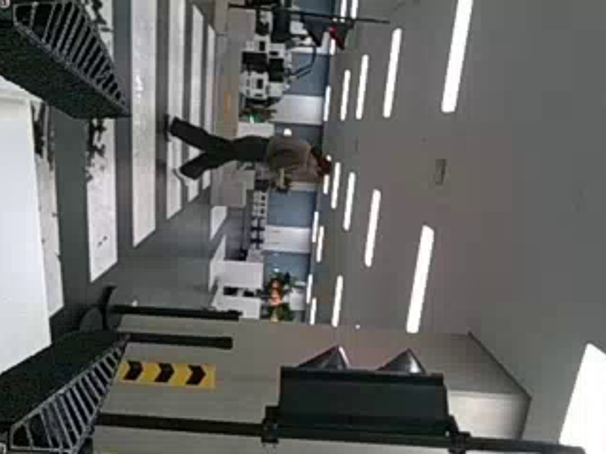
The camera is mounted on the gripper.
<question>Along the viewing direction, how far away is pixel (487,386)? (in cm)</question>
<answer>259.5 centimeters</answer>
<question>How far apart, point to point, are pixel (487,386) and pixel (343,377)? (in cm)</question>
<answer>130.8 centimeters</answer>
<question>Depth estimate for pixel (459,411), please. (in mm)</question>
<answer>2506 millimeters</answer>
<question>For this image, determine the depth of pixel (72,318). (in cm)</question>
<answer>221.6 centimeters</answer>
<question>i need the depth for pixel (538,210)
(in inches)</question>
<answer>102.4 inches</answer>
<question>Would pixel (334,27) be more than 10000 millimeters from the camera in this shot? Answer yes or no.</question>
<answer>No</answer>
